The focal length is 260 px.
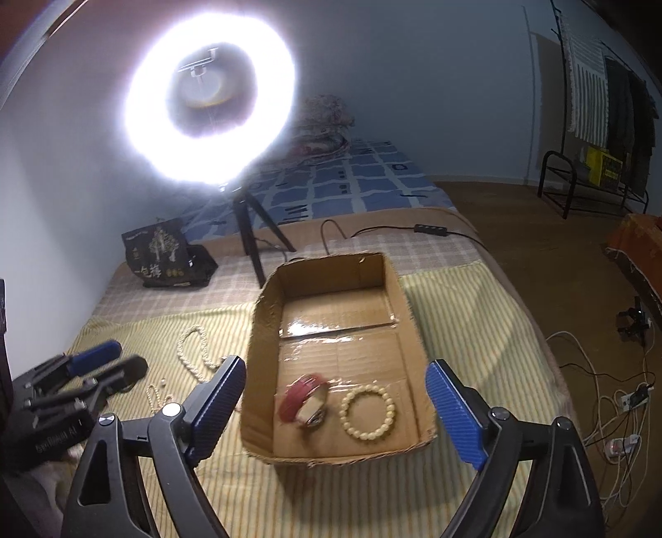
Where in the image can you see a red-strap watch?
(304, 404)

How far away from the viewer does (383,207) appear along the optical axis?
63.4 centimetres

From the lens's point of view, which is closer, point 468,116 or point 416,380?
point 416,380

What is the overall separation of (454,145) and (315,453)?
1.862 metres

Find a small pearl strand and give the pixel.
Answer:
[155, 395]

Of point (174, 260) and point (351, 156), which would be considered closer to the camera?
point (174, 260)

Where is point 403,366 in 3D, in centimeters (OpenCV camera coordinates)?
(8.3, 9.2, 28.3)

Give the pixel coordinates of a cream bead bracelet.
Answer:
(368, 412)

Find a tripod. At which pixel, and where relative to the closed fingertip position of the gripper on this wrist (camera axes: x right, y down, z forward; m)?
(248,232), offset (-0.147, -0.133, 0.288)

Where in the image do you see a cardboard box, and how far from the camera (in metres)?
(408, 315), 0.273 metres

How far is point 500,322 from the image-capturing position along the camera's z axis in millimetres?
297

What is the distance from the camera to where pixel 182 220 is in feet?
1.307

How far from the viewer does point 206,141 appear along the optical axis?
314mm

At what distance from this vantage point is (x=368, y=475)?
0.200 m

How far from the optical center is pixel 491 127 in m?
1.259

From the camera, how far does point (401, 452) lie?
163 millimetres

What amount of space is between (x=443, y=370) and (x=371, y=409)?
0.574ft

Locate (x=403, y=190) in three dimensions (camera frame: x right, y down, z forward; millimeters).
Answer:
(213, -298, 716)

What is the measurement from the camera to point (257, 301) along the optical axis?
0.315 metres

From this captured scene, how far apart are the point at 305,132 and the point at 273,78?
2.617 feet

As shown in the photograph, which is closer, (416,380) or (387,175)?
(416,380)

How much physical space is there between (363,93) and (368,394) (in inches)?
64.07
